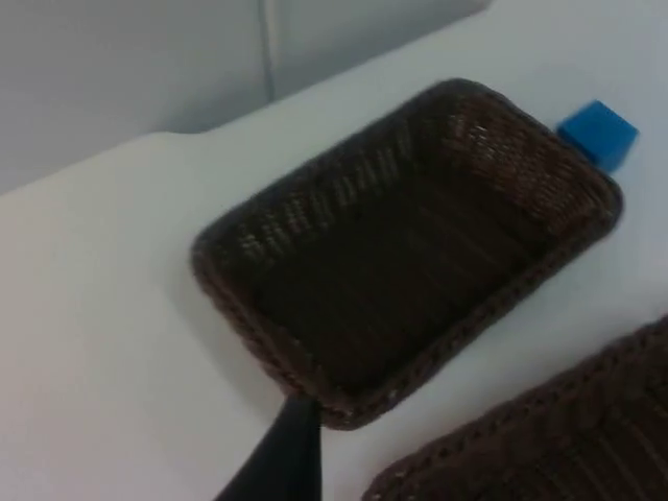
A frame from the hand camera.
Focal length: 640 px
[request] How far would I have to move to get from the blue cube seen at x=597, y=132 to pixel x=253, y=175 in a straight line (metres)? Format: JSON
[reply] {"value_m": 0.300}
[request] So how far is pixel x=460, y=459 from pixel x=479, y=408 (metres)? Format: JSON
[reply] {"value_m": 0.078}
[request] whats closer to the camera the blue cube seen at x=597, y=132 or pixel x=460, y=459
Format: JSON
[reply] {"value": "pixel x=460, y=459"}
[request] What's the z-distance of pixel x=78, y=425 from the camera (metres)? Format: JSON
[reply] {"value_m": 0.462}
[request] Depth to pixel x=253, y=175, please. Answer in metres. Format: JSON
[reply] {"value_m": 0.584}
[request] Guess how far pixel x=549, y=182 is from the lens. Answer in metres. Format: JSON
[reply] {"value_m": 0.520}
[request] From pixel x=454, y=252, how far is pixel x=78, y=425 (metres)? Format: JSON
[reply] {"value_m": 0.312}
